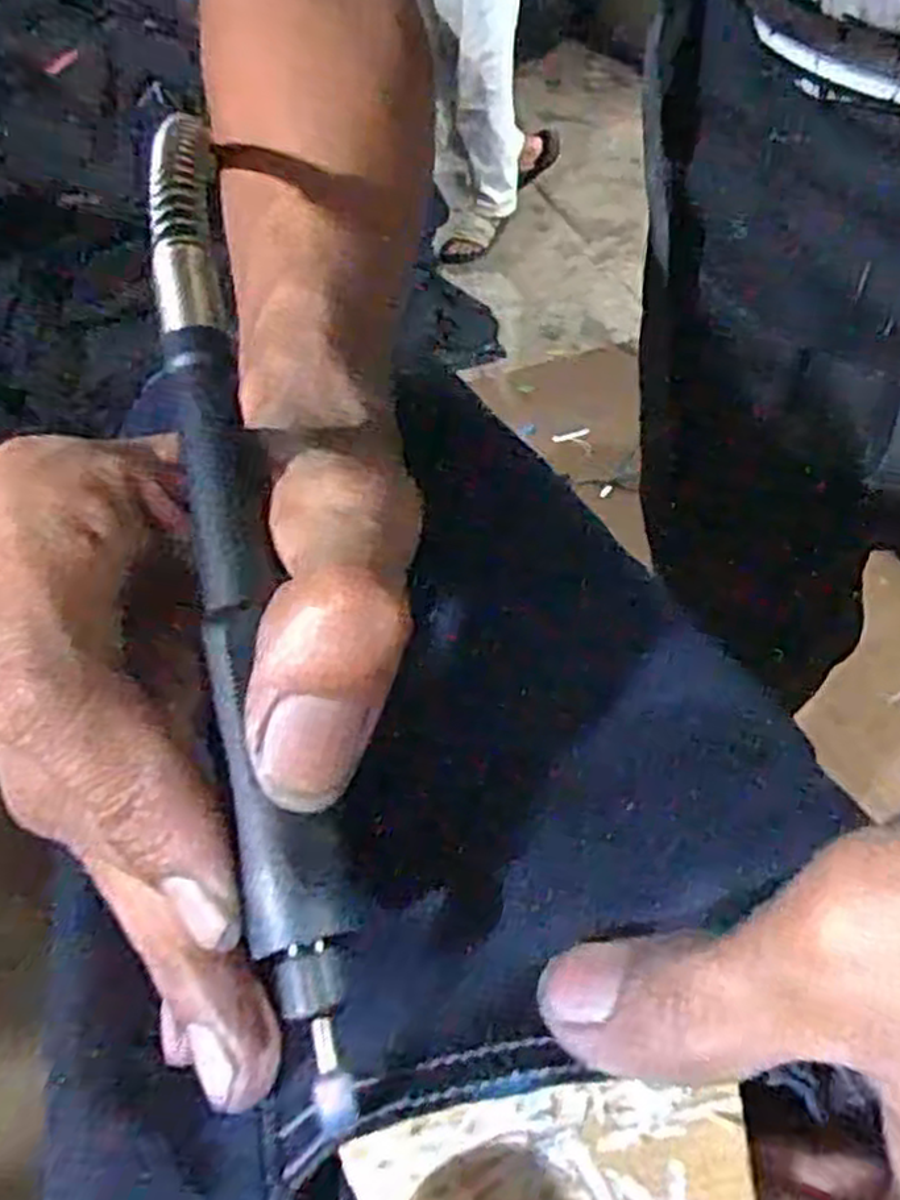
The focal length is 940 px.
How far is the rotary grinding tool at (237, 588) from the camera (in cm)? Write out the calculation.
Edges: (166, 116), (334, 1142)
Real size across the line of sight ≈ 20.0 cm
Size in the image = √((334 − 166)² + (1142 − 116)²) = 1040 px
Distance = focal length × real size ÷ size in the image = 940 × 20.0 ÷ 1040 = 18.1 cm
